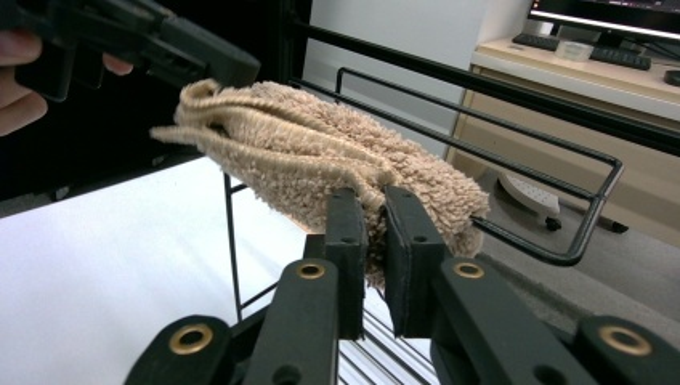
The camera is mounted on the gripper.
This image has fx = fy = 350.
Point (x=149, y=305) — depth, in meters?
About 0.377 meters
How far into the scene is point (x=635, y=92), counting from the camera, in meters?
About 0.962 meters
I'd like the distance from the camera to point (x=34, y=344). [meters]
About 0.330 meters
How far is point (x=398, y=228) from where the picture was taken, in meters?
About 0.084 meters
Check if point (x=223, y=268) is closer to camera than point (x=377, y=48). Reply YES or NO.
YES
